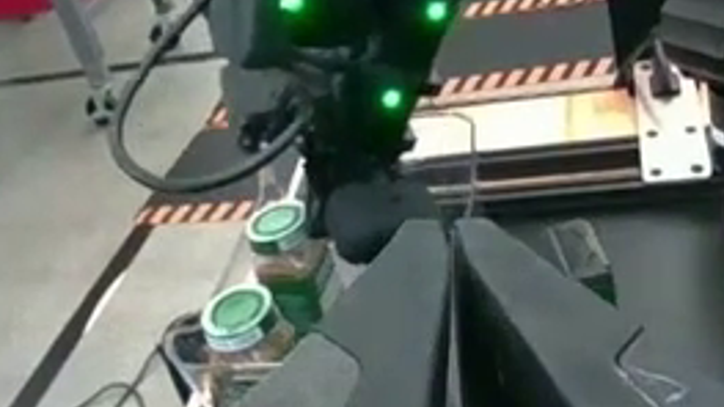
[request] Which is nearer to us in this shot, the spot at <483, 9> or the spot at <381, 204>?
[reply] the spot at <381, 204>
[request] whats closer to the camera the spot at <400, 213> or the spot at <458, 199>
[reply] the spot at <400, 213>
[request] Need the farther of the spot at <626, 347> and the spot at <56, 229> from the camera.
[reply] the spot at <56, 229>
[request] What depth would a depth sensor at the camera report for the spot at <356, 405>? (Unit: centimetres)
[reply] 6.4 centimetres
[request] What's the as-the-crow-flies distance from the spot at <400, 213> to the spot at <356, 405>? (Unit: centimetres)
[reply] 41.9 centimetres
[request] How far is the spot at <56, 229> from the spot at <483, 9>? (Unit: centimetres)
[reply] 148.1 centimetres
[request] How far is the spot at <626, 347> away from the spot at <458, 199>? (Unit: centimetres)
[reply] 66.7 centimetres
